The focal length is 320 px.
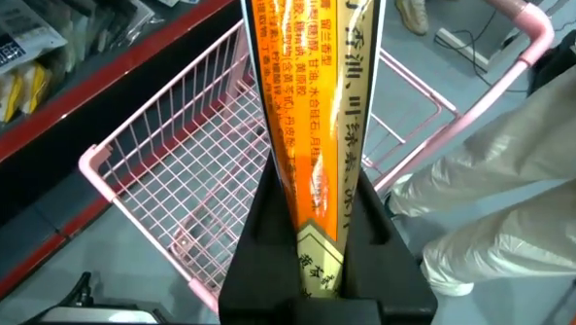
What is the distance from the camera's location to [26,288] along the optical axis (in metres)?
1.00

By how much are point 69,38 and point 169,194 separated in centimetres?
59.1

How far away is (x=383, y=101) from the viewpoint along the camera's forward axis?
4.822 feet

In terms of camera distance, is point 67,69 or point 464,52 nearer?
point 67,69

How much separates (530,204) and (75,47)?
1085 millimetres

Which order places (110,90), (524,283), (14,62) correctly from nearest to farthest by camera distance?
(14,62)
(110,90)
(524,283)

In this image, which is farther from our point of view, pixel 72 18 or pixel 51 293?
pixel 51 293

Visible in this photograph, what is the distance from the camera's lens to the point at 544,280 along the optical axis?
4.178 feet

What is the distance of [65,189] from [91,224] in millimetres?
153

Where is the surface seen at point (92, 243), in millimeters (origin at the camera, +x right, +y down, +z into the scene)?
(-667, 277, 1074)

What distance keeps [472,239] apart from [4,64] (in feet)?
3.77

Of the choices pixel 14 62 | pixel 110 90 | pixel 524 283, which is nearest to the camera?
pixel 14 62

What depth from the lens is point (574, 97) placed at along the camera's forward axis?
0.54 meters

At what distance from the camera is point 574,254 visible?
628mm

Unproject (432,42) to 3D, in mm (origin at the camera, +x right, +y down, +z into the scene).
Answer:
(725, -604, 1619)

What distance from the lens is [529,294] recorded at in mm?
1252

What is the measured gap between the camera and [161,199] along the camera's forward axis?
3.720ft

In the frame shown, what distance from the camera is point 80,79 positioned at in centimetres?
72.8

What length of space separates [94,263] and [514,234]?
122.4cm

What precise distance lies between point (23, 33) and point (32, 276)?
0.79m

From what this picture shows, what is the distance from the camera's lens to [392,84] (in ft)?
4.95

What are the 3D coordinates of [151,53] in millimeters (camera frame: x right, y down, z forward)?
(-359, -285, 823)

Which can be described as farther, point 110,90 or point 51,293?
point 51,293
